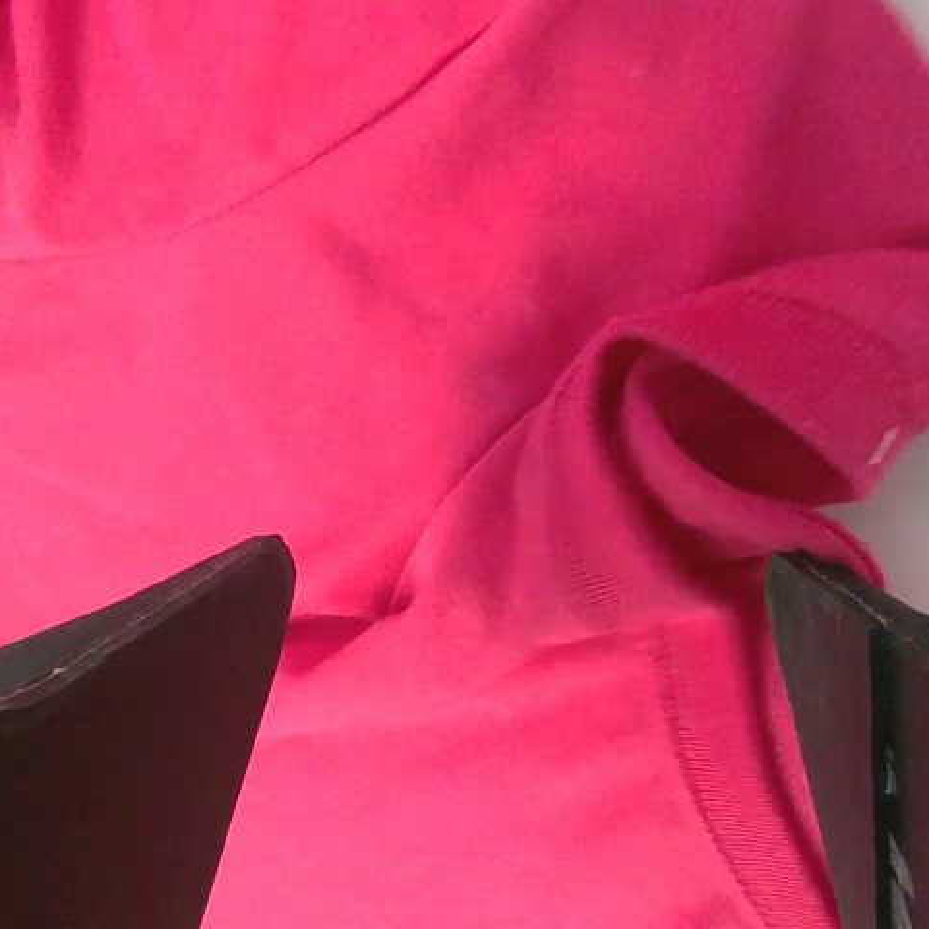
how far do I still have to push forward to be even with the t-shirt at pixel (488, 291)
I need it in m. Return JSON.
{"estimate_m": 0.046}

